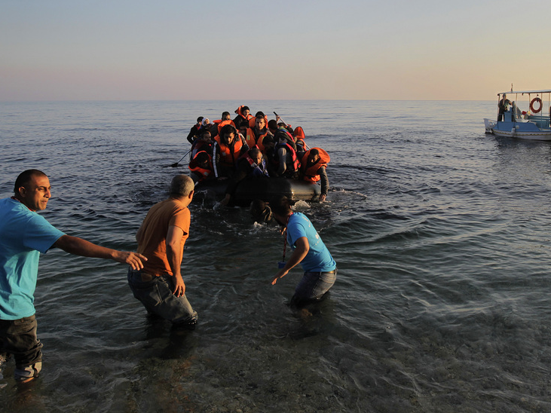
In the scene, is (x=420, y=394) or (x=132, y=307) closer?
(x=420, y=394)

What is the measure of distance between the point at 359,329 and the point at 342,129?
121 feet

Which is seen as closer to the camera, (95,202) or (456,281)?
(456,281)

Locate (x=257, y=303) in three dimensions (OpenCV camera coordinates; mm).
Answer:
(-252, 1358, 6124)

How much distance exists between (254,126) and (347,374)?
9.64m

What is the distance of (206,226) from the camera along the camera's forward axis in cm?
992

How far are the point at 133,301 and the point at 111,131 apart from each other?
3497 cm

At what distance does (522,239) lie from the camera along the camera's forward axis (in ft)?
28.6

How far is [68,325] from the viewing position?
5536 millimetres

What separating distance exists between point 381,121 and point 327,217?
4393 centimetres

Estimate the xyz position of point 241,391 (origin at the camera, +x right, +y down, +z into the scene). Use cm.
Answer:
(-33, 181, 427)

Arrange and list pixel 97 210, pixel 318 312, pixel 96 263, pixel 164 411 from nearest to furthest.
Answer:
1. pixel 164 411
2. pixel 318 312
3. pixel 96 263
4. pixel 97 210

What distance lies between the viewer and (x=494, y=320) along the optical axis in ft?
18.2

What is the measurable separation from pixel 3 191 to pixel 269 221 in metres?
9.36

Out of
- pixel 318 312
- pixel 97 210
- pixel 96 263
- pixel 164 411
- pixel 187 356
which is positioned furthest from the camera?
pixel 97 210

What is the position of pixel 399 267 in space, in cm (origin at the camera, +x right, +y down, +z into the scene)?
(213, 105, 742)

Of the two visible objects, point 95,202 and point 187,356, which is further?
point 95,202

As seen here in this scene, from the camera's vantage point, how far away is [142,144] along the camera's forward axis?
93.9 ft

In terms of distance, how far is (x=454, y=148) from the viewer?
85.5ft

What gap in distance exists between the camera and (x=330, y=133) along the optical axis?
120 feet

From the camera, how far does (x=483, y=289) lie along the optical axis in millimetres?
6493

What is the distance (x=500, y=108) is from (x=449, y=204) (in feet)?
72.1

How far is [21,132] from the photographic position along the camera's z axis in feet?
122
